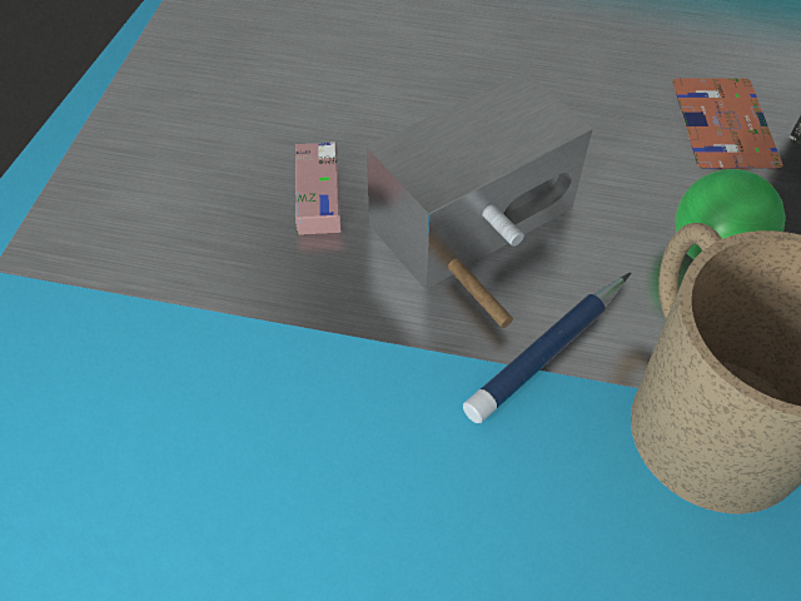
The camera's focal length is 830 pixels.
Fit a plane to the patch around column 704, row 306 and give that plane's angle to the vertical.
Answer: ~2 degrees
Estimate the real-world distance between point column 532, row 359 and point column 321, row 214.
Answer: ~149mm
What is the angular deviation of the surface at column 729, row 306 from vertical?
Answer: ~2 degrees
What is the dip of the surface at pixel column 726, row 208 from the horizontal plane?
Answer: ~36 degrees
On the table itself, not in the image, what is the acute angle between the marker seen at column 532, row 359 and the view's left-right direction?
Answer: ~43 degrees
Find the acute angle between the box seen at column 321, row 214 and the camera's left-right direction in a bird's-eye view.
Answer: ~86 degrees
